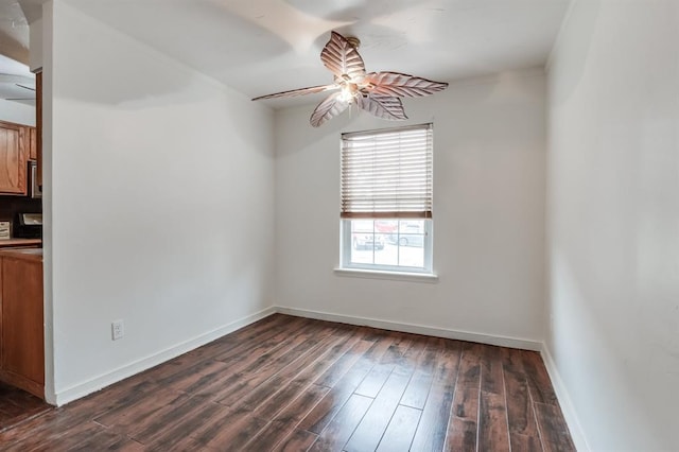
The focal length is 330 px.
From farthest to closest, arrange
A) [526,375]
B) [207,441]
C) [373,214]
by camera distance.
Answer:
[373,214], [526,375], [207,441]

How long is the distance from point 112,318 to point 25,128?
11.1ft

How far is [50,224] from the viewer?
2018 millimetres

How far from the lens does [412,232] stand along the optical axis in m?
3.42

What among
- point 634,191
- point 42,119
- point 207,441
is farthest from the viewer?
point 42,119

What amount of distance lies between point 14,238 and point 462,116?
536cm

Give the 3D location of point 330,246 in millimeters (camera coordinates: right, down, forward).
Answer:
(-102, 234, 3748)

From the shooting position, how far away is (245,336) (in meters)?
3.26

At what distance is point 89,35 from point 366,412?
2987mm

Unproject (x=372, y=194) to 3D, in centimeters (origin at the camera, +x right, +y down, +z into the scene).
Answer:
(36, -34, 356)

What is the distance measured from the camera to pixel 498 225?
9.85ft

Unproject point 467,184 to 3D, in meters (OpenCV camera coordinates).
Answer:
(1.20, -0.39, 3.11)

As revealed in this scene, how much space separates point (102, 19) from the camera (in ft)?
7.21

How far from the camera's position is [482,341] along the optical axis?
10.1ft

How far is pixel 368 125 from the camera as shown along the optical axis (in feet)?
11.5

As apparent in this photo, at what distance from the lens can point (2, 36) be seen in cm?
239

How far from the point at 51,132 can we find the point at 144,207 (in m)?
0.73

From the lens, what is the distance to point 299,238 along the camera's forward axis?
12.9ft

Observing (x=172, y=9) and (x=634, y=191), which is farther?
(x=172, y=9)

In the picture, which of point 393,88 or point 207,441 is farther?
point 393,88

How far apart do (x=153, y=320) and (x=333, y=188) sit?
2133 mm

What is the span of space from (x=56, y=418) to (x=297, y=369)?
146cm
